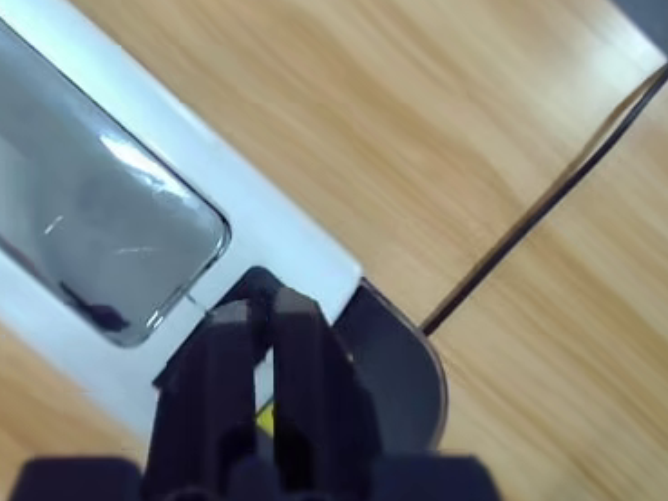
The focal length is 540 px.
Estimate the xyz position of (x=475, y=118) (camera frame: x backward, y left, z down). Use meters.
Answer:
(-0.421, -0.098, -0.092)

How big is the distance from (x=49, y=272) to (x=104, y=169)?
34 millimetres

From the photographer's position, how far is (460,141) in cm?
41.7

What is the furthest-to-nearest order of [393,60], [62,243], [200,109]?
[393,60] > [200,109] > [62,243]

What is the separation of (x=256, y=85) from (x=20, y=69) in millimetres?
249

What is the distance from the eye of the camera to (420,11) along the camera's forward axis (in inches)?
16.67

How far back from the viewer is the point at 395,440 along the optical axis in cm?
21.1

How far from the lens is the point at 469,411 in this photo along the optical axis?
393 millimetres

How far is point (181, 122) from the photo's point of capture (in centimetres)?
17.1

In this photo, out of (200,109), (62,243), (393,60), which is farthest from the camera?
(393,60)

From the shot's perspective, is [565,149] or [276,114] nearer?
[276,114]

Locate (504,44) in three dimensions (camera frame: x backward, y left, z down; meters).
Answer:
(-0.433, -0.119, -0.145)

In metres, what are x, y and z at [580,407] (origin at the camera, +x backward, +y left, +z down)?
(-0.410, -0.179, 0.116)

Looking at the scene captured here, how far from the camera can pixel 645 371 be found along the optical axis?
16.69 inches

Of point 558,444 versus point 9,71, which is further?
point 558,444

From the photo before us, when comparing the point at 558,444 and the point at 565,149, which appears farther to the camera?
the point at 565,149

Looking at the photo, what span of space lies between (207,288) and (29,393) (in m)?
0.259

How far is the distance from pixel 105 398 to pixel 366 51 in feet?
1.072

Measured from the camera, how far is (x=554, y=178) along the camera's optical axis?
42.7cm

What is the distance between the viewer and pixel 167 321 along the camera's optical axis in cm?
15.2

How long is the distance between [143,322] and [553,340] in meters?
0.340

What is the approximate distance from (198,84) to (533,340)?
0.985ft

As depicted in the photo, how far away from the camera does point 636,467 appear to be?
0.414m
